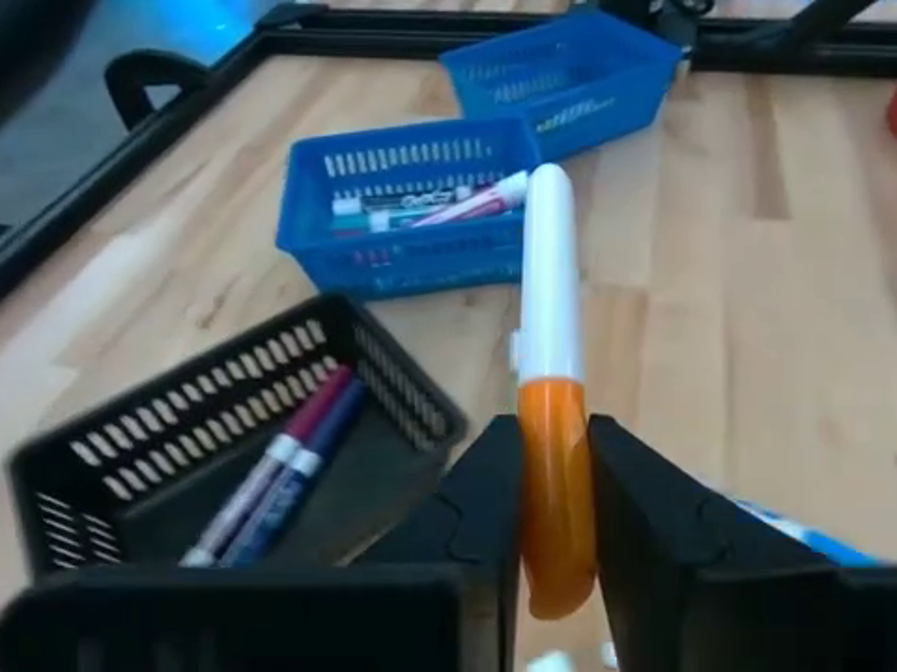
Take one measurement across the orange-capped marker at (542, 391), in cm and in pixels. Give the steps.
True size: about 1.1 cm
Edges: (518, 393), (583, 390)
Apparent size = sqrt((583 - 518)^2 + (393 - 390)^2) = 65 px
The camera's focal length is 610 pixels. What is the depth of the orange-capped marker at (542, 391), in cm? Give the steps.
Distance = focal length * true size / apparent size = 610 * 1.1 / 65 = 10.3 cm
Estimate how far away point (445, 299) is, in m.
0.363
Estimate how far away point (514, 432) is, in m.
0.097
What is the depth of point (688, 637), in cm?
6.1
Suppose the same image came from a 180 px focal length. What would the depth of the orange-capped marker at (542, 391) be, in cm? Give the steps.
Distance = focal length * true size / apparent size = 180 * 1.1 / 65 = 3.0 cm
